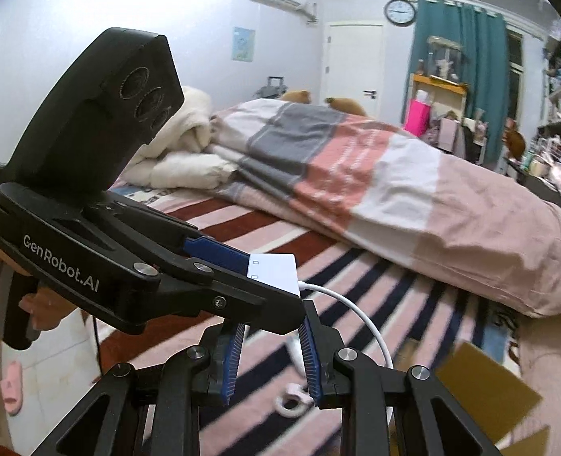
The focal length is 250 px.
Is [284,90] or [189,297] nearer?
[189,297]

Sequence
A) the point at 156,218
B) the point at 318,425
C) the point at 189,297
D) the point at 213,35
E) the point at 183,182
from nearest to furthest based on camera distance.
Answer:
the point at 189,297
the point at 156,218
the point at 318,425
the point at 183,182
the point at 213,35

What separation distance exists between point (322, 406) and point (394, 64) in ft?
10.775

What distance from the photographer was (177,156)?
27.60 inches

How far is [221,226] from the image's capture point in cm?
57.3

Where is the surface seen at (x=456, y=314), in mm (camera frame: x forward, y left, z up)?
(388, -363, -168)

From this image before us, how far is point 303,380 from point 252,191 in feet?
1.623

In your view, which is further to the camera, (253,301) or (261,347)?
(261,347)

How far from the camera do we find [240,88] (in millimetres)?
2311

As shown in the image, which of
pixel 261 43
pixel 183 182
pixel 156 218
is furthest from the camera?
pixel 261 43

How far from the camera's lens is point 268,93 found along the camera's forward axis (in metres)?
2.247

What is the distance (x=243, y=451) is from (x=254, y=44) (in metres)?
3.018

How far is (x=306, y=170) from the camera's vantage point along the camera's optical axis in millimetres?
599

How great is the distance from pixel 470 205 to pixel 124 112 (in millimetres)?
575

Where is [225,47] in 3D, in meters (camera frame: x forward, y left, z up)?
(1.978, 0.518, 1.842)

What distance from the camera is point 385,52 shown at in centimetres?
225.3

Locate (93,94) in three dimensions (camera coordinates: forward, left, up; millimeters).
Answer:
(56, 61, 46)

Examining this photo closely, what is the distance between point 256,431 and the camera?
21.4cm

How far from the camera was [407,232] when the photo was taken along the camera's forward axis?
45.4 cm

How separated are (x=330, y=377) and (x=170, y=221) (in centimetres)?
11.2

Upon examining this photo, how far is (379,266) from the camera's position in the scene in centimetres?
51.1

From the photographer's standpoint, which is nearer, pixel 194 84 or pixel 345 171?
pixel 345 171

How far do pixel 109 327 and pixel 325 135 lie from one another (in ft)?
2.208
